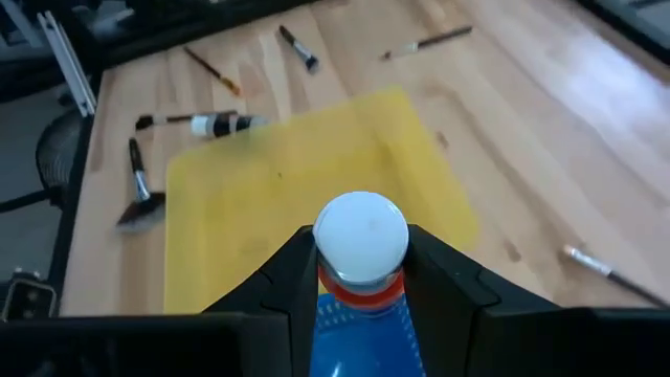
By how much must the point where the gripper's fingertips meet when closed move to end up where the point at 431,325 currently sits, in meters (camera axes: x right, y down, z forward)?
(0.014, 0.017, -0.023)

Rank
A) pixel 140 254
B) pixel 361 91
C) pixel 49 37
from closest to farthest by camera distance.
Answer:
pixel 140 254
pixel 361 91
pixel 49 37

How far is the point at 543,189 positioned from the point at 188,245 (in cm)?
35.8

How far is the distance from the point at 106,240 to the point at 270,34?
0.394 meters

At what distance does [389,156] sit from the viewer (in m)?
0.388

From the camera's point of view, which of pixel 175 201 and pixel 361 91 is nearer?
pixel 175 201

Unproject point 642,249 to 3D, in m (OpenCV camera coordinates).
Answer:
(0.267, 0.055, 0.292)

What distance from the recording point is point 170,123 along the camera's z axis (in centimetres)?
48.1

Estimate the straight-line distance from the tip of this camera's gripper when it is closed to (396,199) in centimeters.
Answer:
25.3

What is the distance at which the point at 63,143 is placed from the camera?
1018 millimetres

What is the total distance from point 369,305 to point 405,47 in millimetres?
461

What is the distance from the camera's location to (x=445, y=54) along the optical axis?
1.530 feet

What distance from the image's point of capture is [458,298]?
7.1 centimetres

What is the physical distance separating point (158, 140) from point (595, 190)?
51.7 centimetres

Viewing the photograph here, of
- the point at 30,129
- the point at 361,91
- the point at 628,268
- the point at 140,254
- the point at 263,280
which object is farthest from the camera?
the point at 30,129

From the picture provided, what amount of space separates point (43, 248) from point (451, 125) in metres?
1.785

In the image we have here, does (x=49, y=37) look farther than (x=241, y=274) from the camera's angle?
Yes

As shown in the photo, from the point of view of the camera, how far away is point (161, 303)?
0.335m

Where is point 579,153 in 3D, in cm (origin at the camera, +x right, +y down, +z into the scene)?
(25.6, -3.4, 35.1)

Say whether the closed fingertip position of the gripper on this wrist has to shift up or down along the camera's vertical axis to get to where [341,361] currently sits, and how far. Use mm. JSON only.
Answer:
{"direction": "down", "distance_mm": 127}

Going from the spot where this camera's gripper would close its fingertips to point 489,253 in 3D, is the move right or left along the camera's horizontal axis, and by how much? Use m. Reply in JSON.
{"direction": "right", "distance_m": 0.132}

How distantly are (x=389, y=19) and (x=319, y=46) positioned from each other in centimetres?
12.0

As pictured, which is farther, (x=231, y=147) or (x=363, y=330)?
(x=231, y=147)

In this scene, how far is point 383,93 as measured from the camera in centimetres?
35.3

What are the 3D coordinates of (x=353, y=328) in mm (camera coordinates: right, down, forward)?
(17, 123, 294)

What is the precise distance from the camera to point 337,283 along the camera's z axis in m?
0.098

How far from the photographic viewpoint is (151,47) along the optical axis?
584mm
